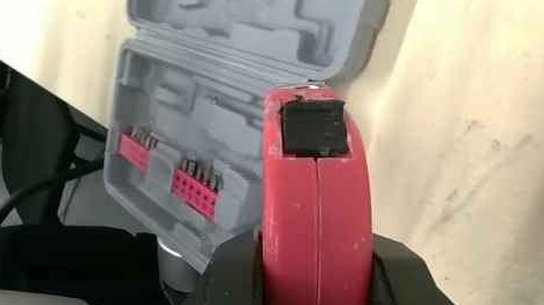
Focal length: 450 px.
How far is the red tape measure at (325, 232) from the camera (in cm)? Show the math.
Actual size: about 1.8 cm
Endpoints: (262, 232), (371, 232)
Apparent size = 371 - 262 = 109 px
Distance = focal length * actual size / apparent size = 450 * 1.8 / 109 = 7.4 cm
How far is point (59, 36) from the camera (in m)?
0.450
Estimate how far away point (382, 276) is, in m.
0.072
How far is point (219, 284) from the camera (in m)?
0.069
